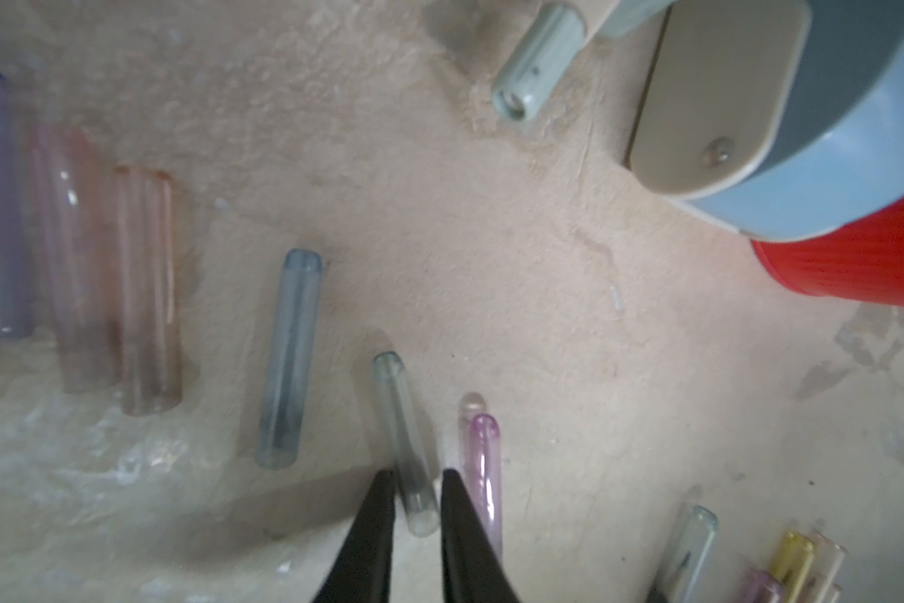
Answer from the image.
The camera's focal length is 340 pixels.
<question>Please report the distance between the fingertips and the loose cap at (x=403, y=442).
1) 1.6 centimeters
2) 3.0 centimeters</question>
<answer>1</answer>
